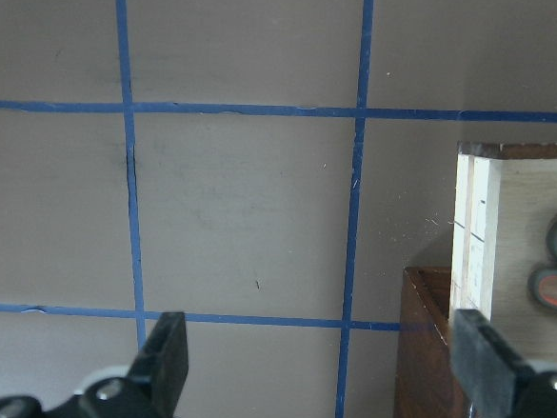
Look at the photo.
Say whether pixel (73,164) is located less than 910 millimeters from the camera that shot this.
Yes.

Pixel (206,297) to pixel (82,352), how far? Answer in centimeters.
17.1 centimeters.

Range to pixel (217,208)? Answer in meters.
0.481 meters.

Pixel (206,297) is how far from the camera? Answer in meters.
0.508 meters.

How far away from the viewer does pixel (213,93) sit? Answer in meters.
0.452 meters.

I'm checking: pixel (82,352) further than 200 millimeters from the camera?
Yes.

